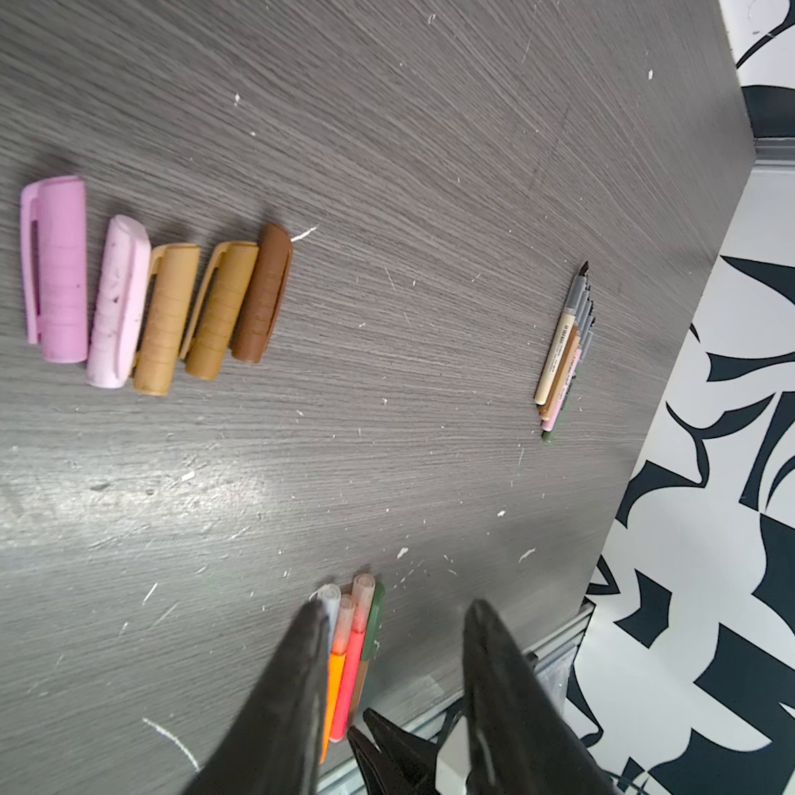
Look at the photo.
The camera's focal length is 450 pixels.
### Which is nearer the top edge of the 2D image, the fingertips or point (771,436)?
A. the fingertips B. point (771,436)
B

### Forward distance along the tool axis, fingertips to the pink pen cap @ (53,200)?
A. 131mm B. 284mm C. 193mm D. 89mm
D

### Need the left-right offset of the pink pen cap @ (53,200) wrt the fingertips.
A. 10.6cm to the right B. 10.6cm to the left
B

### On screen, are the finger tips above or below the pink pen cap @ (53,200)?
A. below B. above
A

